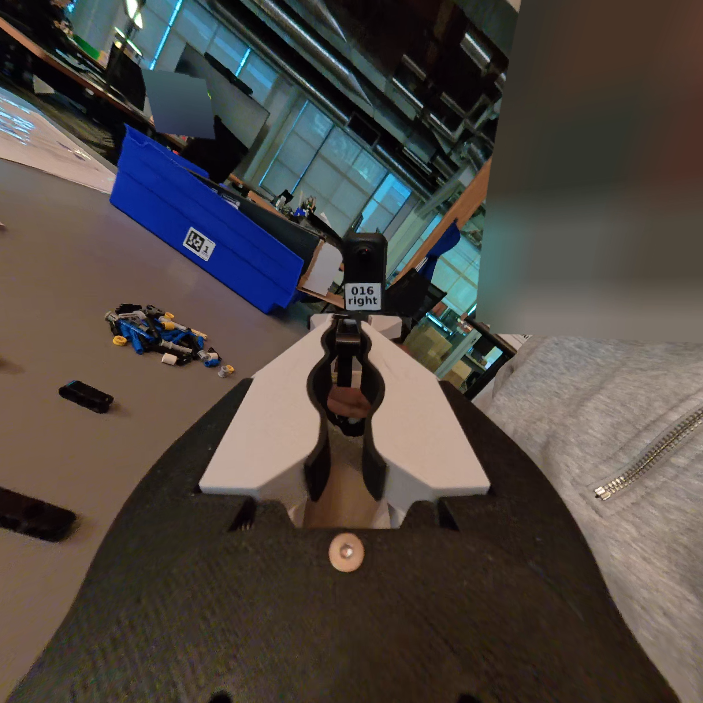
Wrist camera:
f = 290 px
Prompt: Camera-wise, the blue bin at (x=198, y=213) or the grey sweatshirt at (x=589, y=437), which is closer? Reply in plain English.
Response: It's the grey sweatshirt.

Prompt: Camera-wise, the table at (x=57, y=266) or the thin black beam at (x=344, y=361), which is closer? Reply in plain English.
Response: It's the thin black beam.

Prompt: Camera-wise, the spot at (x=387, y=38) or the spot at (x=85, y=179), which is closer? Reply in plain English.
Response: It's the spot at (x=85, y=179).

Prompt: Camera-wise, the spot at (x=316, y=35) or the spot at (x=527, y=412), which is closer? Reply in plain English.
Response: It's the spot at (x=527, y=412).

